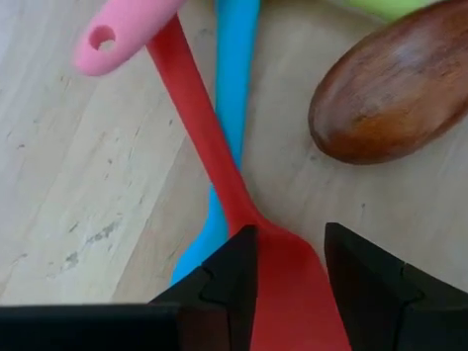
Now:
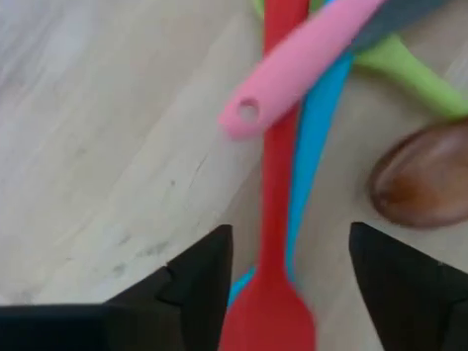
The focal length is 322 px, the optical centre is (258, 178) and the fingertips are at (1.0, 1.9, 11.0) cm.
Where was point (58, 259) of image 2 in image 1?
[14, 257]
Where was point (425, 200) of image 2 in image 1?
[380, 126]
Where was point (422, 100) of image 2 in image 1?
[359, 9]
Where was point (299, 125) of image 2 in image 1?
[214, 66]
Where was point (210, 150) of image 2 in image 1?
[142, 120]
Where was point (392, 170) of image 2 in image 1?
[335, 98]
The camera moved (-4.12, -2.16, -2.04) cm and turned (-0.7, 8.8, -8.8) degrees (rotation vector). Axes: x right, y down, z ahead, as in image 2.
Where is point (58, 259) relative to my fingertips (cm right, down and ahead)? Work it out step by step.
In image 1: (14, 257)
Lens distortion: small
Corrected for the turn = (14, 257) rotated by (0.7, -8.8, 8.8) degrees = (-85, 216)
Disparity in x = -85 − 58 = -143 px
Pixels from centre = -85 − 258 = -343 px
Depth = (focal length × move right − pixels from centre × move ahead) / disparity = (322 × (-4.12) − (-343) × (-2.04)) / (-143) = (-1326.64 − 699.72) / (-143) = -2026.36 / (-143) = 14.2 cm
Right of the camera = (x − centre x) × depth / focal length = (58 − 258) × 14.2 / 322 = -8.8 cm
Down from the camera = (y − centre y) × depth / focal length = (259 − 178) × 14.2 / 322 = 3.6 cm
From the fingertips = (right, down, depth) − fingertips = (-8.8, 3.6, 14.2) − (1.0, 1.9, 11.0) = (-9.8, 1.7, 3.2) cm
Would closing now pinch that exact spot? no
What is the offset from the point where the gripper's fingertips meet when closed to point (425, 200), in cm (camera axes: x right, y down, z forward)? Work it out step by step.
In image 1: (380, 126)
Lens distortion: small
Corrected for the turn = (380, 126) rotated by (0.7, -8.8, 8.8) degrees = (333, 139)
Disparity in x = 333 − 425 = -92 px
Pixels from centre = 333 − 258 = 75 px
Depth = (focal length × move right − pixels from centre × move ahead) / disparity = (322 × (-4.12) − 75 × (-2.04)) / (-92) = (-1326.64 − (-153)) / (-92) = -1173.64 / (-92) = 12.8 cm
Right of the camera = (x − centre x) × depth / focal length = (425 − 258) × 12.8 / 322 = 6.6 cm
Down from the camera = (y − centre y) × depth / focal length = (200 − 178) × 12.8 / 322 = 0.9 cm
From the fingertips = (right, down, depth) − fingertips = (6.6, 0.9, 12.8) − (1.0, 1.9, 11.0) = (5.6, -1.0, 1.8) cm
Would closing now pinch that exact spot? no
